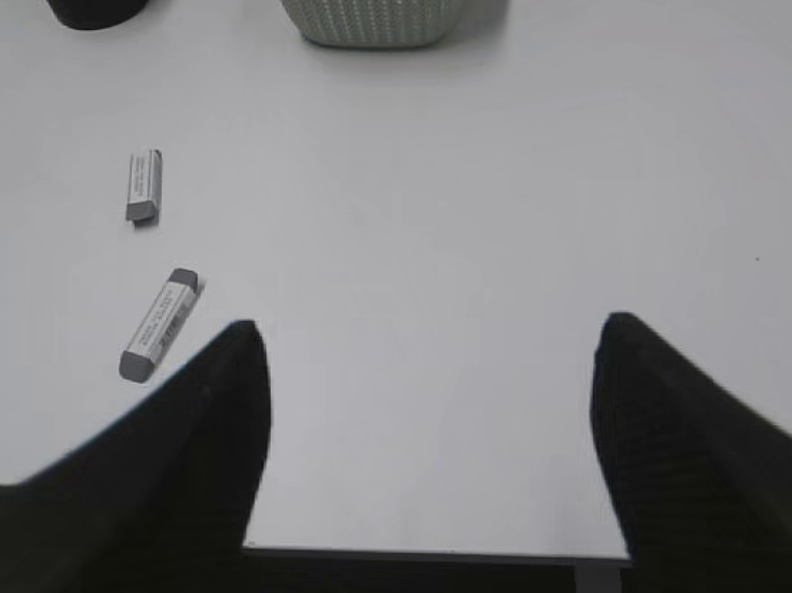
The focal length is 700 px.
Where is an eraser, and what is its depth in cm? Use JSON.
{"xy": [172, 305], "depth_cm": 39.0}
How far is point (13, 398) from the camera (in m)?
0.364
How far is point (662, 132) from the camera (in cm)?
45.6
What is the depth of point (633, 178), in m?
0.434
